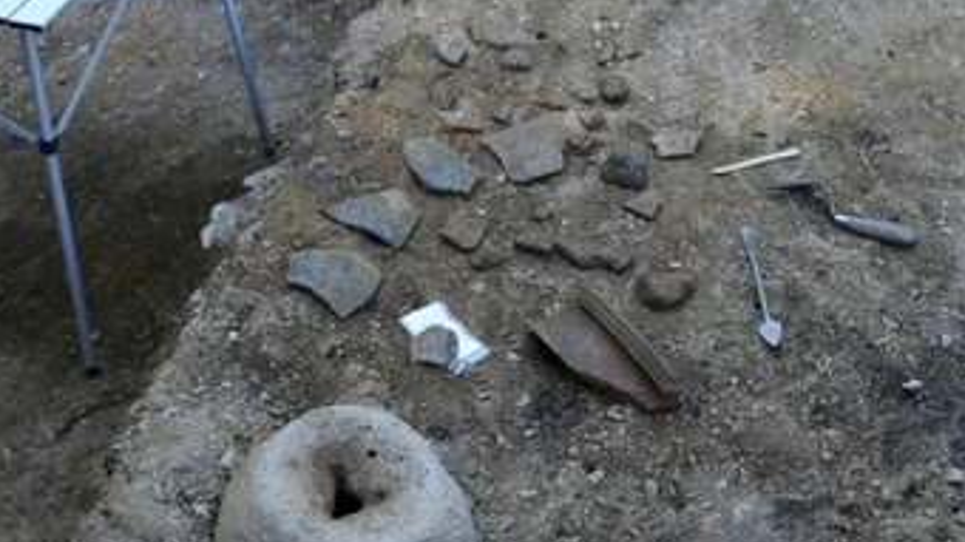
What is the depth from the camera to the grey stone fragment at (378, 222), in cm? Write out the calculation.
Edges: (328, 206), (407, 243)
Actual size parallel to the image plane ~ 24.9 cm
Size in pixels = sqrt((407 - 328)**2 + (243 - 206)**2) = 87 px
Focal length ~ 1430 px
Distance from the camera = focal length * actual size / size in pixels = 1430 * 24.9 / 87 = 409.3 cm
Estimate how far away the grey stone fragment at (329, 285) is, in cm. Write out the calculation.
Edges: (285, 279), (382, 279)
Actual size parallel to the image plane ~ 26.3 cm
Size in pixels = 382 - 285 = 97 px
Distance from the camera = focal length * actual size / size in pixels = 1430 * 26.3 / 97 = 387.7 cm
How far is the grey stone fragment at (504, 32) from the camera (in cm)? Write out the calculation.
Edges: (470, 21), (530, 45)
Actual size parallel to the image plane ~ 21.6 cm
Size in pixels = sqrt((530 - 470)**2 + (45 - 21)**2) = 65 px
Distance from the camera = focal length * actual size / size in pixels = 1430 * 21.6 / 65 = 475.2 cm
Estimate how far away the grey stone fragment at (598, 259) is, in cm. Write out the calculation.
Edges: (554, 248), (633, 264)
Actual size parallel to the image plane ~ 22.4 cm
Size in pixels = sqrt((633 - 554)**2 + (264 - 248)**2) = 81 px
Distance from the camera = focal length * actual size / size in pixels = 1430 * 22.4 / 81 = 395.5 cm
